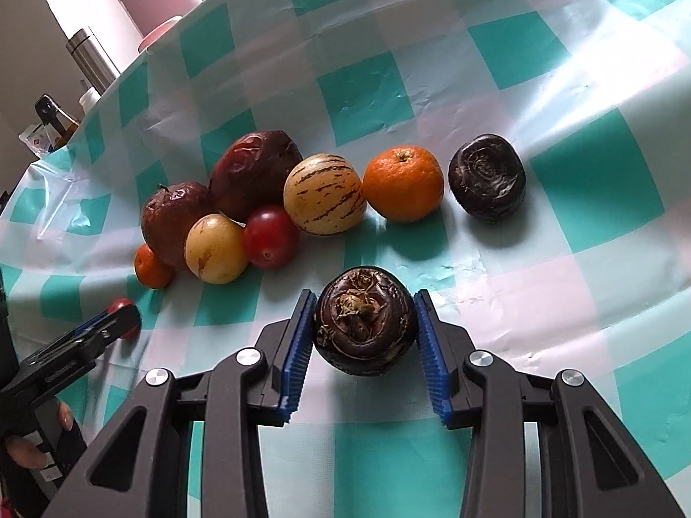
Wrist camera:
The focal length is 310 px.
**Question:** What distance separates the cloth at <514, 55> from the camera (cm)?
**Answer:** 15.9 cm.

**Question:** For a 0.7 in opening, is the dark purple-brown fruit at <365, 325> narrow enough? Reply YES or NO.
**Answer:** NO.

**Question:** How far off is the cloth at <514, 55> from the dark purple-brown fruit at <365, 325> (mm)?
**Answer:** 178 mm.

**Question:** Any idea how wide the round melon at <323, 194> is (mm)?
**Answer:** 42 mm.

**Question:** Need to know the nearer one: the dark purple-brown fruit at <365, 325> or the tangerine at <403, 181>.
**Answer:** The dark purple-brown fruit.

